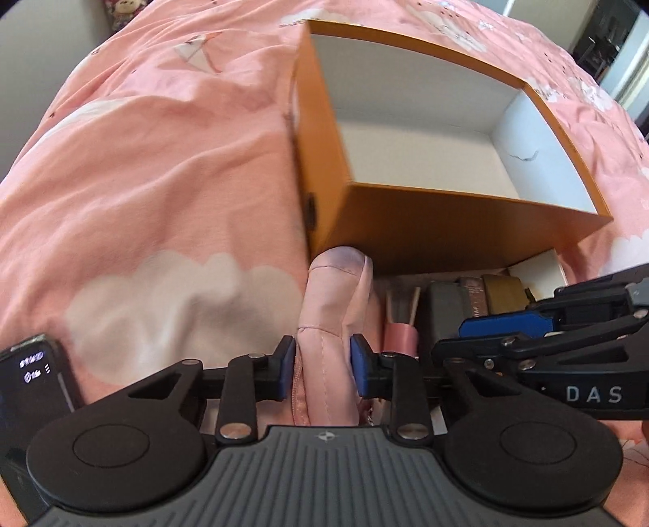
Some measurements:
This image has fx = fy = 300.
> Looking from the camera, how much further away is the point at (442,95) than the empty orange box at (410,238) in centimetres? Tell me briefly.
11.7cm behind.
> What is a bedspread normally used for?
It is used to cover a bed and help keep the person in it warm.
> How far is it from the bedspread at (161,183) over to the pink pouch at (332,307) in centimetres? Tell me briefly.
Roughly 11.9cm in a straight line.
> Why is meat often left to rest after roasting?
Resting lets the juices settle back through the meat so that less runs out when it is cut.
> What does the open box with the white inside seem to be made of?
Cardboard or stiff paperboard
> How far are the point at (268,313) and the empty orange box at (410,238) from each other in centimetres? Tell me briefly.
That's roughly 10.0cm.
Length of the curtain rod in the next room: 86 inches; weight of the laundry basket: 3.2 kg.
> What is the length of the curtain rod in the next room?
The curtain rod in the next room is 86 inches long.
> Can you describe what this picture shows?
A black gripper is holding a soft pink item on a pink cloud-patterned bedspread, with an open orange box, some small items and a phone-like device nearby, and another black arm marked DAS reaching in from the right.
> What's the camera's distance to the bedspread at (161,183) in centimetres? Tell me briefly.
Looks like 15.0cm.
